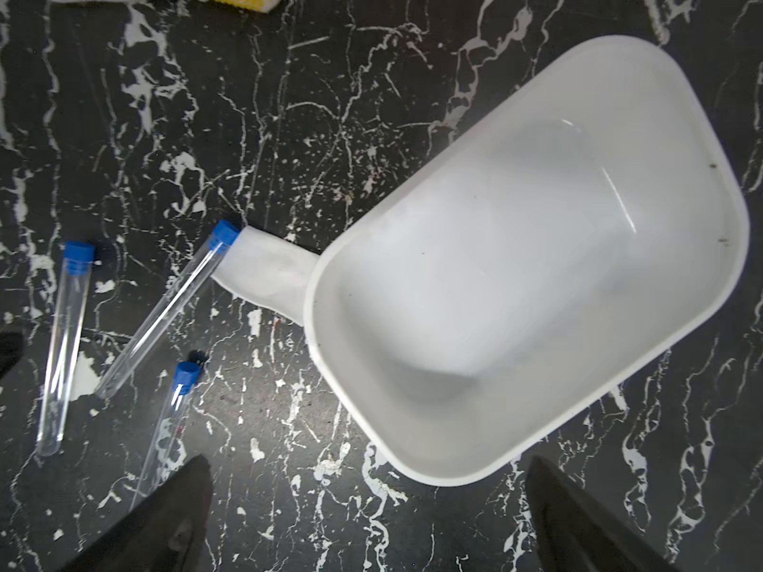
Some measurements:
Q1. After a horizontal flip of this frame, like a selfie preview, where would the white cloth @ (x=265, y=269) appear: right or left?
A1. Right.

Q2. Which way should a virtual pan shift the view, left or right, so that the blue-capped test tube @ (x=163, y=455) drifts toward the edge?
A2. Right.

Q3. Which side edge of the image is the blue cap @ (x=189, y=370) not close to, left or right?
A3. Right.

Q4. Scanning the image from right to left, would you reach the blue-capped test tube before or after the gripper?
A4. After.

